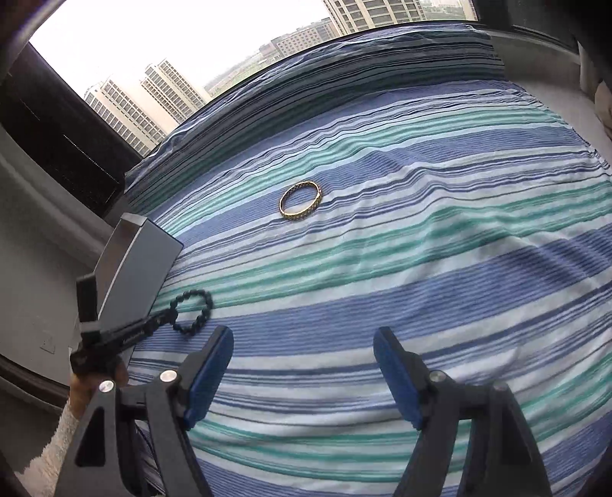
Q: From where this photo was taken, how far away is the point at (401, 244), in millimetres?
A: Roughly 227 millimetres
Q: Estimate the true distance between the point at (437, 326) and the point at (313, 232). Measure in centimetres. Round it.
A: Roughly 18 centimetres
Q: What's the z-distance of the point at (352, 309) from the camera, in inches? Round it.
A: Roughly 9 inches
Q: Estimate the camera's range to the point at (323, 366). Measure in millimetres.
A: Roughly 208 millimetres
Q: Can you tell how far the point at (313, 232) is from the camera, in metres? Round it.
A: Roughly 0.29 metres
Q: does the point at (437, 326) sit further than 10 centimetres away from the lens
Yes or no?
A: Yes
